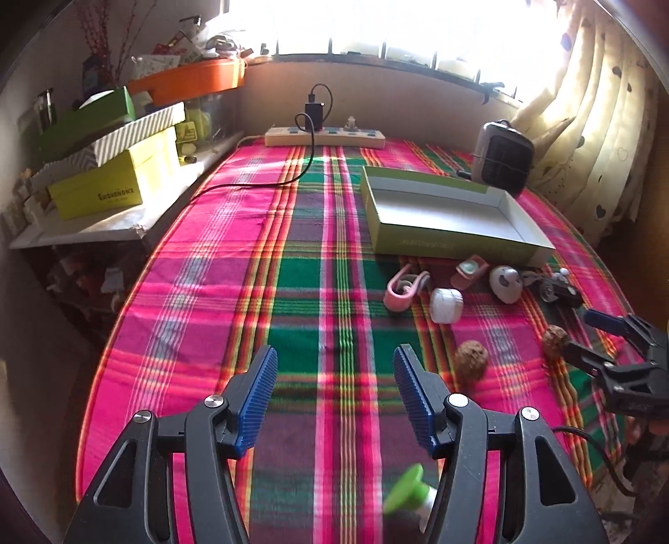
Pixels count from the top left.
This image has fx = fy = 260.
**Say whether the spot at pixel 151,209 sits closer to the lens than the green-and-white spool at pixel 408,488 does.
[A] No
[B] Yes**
[A] No

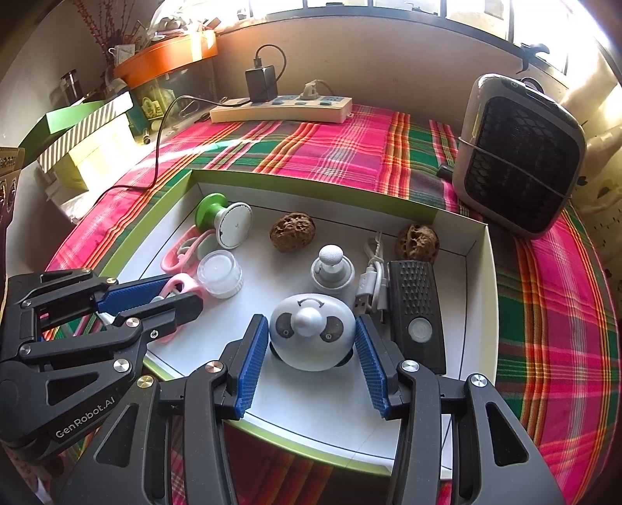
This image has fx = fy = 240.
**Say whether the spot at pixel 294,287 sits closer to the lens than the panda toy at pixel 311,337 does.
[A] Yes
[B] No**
[B] No

